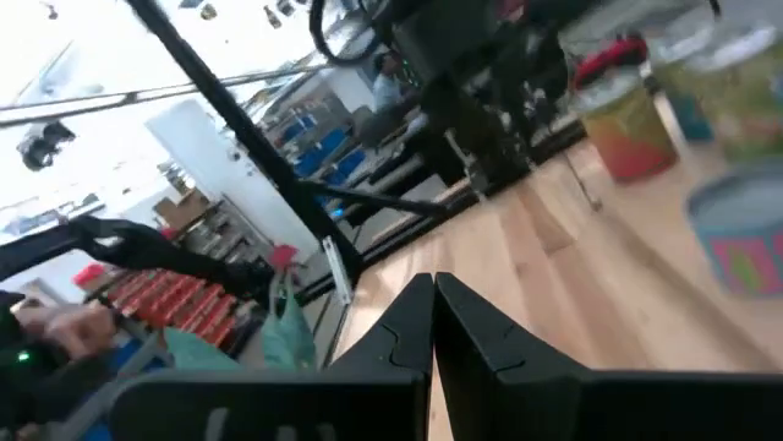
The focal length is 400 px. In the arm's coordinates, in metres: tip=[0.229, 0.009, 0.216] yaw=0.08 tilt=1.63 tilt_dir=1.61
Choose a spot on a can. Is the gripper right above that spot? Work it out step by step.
Can: at (616, 109)
Going straight down, the gripper lands: below the image
Gap right in the image ~ 0.196 m
Gap up in the image ~ 0.307 m
Image right, in the arm's axes = (cos(yaw), sin(yaw)) = (cos(0.08), sin(0.08)) = (0.997, 0.080)
Image up, in the arm's axes = (-sin(yaw), cos(yaw)) = (-0.080, 0.997)
Move = gap right * image right + gap up * image up = 0.196 * (0.997, 0.080) + 0.307 * (-0.080, 0.997) = (0.171, 0.322) m
Target = tip + move = (0.229, 0.009) + (0.171, 0.322) = (0.400, 0.331) m
Distance to move = sqrt(0.171**2 + 0.322**2) = 0.365 m
Lined up (within 0.02 m)? 0.365 >= 0.02, so no
